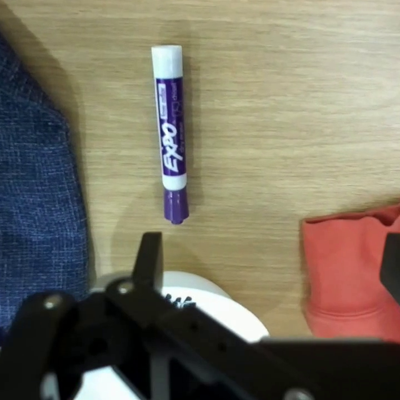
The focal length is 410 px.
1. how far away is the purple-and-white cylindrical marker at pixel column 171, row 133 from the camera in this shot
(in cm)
26.0 cm.
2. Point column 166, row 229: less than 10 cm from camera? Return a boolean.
False
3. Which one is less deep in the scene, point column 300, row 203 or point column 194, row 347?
Point column 194, row 347.
